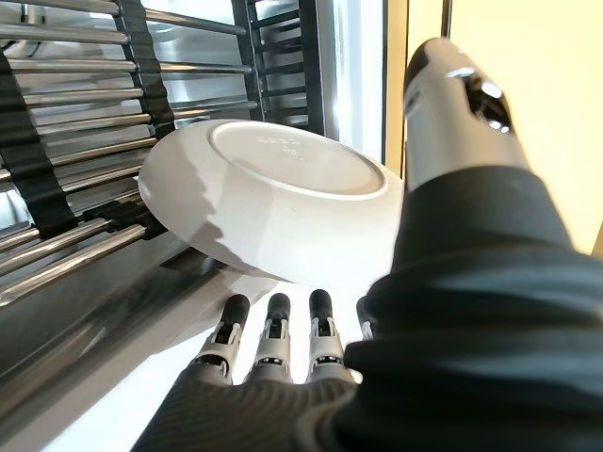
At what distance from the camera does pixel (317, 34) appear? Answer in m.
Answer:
0.250
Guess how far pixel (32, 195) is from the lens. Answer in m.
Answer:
0.150
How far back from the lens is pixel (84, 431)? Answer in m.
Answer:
0.097
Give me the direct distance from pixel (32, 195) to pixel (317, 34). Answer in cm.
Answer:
23.8
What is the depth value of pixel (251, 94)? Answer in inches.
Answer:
11.4
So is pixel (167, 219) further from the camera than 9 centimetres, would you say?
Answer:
yes
